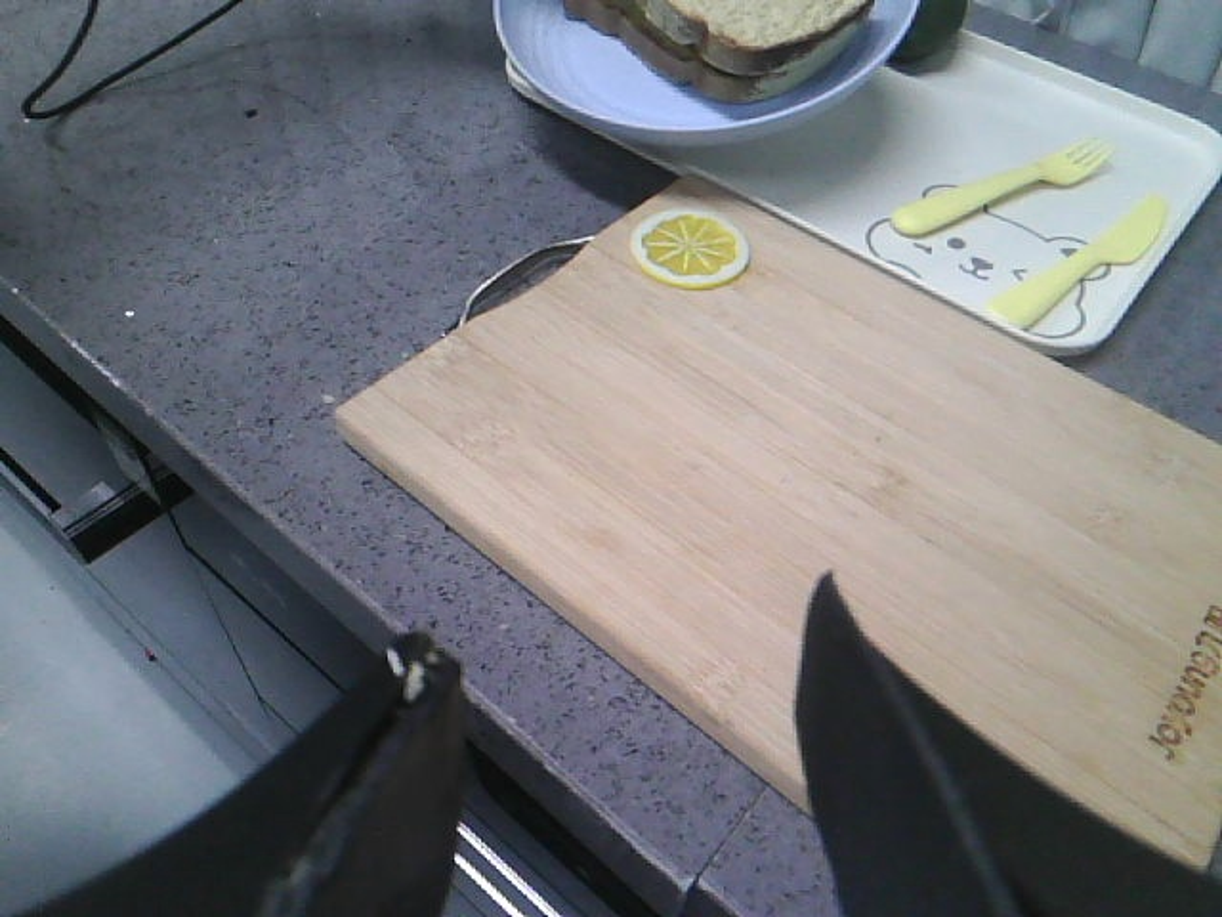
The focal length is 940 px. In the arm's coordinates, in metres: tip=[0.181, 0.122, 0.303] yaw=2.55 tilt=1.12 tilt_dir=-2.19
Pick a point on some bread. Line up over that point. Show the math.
Bread: pixel (732, 48)
Spot straight below the gripper: below the picture
Offset right in the picture ≈ 0.068 m
Offset up in the picture ≈ 0.429 m
Picture right, in the arm's axes = (cos(yaw), sin(yaw)) = (cos(2.55), sin(2.55)) = (-0.830, 0.558)
Picture up, in the arm's axes = (-sin(yaw), cos(yaw)) = (-0.558, -0.830)
Move = offset right · picture right + offset up · picture up = 0.068 · (-0.830, 0.558) + 0.429 · (-0.558, -0.830) = (-0.296, -0.318) m
Target = tip + move = (0.181, 0.122) + (-0.296, -0.318) = (-0.115, -0.196) m
Length of the move = √((-0.296)² + (-0.318)²) = 0.434 m
Lined up before moving (within 0.02 m)? 0.434 ≥ 0.02, so no
